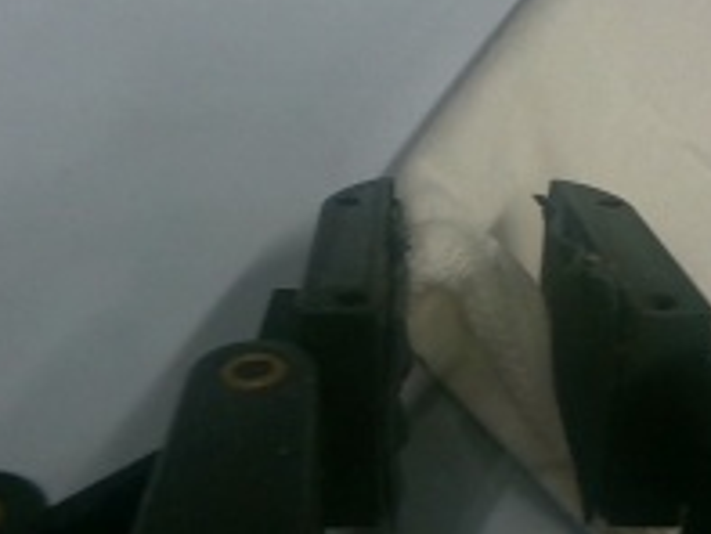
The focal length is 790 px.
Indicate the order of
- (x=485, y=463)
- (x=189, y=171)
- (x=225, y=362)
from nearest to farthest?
1. (x=225, y=362)
2. (x=485, y=463)
3. (x=189, y=171)

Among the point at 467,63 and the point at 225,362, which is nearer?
the point at 225,362

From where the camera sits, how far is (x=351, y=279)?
7.8cm

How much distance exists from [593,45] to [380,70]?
0.036 m

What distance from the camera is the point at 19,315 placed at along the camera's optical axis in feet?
0.345

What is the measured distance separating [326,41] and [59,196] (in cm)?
4.6

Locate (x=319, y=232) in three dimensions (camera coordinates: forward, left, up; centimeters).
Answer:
(8.7, 0.4, 0.4)

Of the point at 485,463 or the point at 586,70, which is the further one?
the point at 586,70

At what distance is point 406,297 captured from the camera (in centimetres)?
9.1

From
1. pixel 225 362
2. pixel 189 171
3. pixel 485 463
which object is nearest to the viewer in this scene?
pixel 225 362

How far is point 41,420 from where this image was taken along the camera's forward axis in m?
0.101

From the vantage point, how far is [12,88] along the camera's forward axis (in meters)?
0.117

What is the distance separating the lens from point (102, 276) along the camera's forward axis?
0.108 metres

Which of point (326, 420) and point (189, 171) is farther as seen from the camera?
point (189, 171)

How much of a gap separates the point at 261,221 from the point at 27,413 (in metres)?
0.039

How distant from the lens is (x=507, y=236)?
9.6cm

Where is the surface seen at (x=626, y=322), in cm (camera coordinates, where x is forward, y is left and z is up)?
(7.1, -2.5, -0.5)

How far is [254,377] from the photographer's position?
2.78 inches

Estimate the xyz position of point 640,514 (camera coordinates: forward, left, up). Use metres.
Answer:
(0.078, -0.028, -0.025)

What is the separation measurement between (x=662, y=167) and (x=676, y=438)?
2.25 inches

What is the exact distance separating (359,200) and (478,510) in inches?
1.65

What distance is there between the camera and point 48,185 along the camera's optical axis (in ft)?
0.367

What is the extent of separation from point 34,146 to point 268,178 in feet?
0.111
